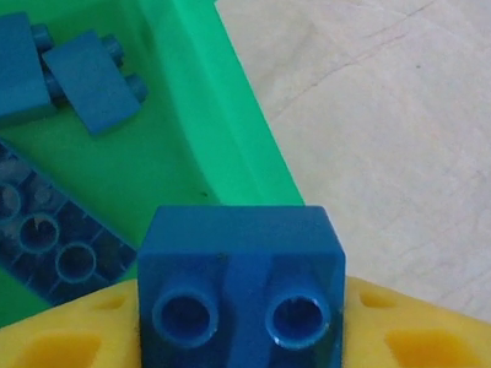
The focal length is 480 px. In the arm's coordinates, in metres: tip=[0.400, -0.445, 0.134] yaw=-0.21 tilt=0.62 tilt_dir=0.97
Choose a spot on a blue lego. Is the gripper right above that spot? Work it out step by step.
Blue lego: pixel (242, 269)
Going straight down, the gripper lands at: (241, 304)
Error right in the picture: about -0.005 m
Error up in the picture: about 0.011 m
Picture right, in the arm's axes = (cos(yaw), sin(yaw)) = (cos(-0.21), sin(-0.21)) = (0.978, -0.208)
Picture up, in the arm's axes = (-sin(yaw), cos(yaw)) = (0.208, 0.978)
Move = error right * picture right + error up * picture up = -0.005 * (0.978, -0.208) + 0.011 * (0.208, 0.978) = (-0.003, 0.012) m
Target = tip + move = (0.400, -0.445) + (-0.003, 0.012) = (0.397, -0.433) m
Length of the move = sqrt((-0.003)^2 + 0.012^2) = 0.012 m
Lined up (within 0.02 m)? 0.012 < 0.02, so yes
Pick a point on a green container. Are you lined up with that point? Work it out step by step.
Green container: pixel (220, 109)
Going straight down, the gripper lands at: (241, 304)
Error right in the picture: about 0.002 m
Error up in the picture: about 0.041 m
Picture right, in the arm's axes = (cos(yaw), sin(yaw)) = (cos(-0.21), sin(-0.21)) = (0.978, -0.208)
Picture up, in the arm's axes = (-sin(yaw), cos(yaw)) = (0.208, 0.978)
Move = error right * picture right + error up * picture up = 0.002 * (0.978, -0.208) + 0.041 * (0.208, 0.978) = (0.010, 0.040) m
Target = tip + move = (0.400, -0.445) + (0.010, 0.040) = (0.410, -0.405) m
Length of the move = sqrt(0.010^2 + 0.040^2) = 0.041 m
Lined up (within 0.02 m)? 0.041 >= 0.02, so no
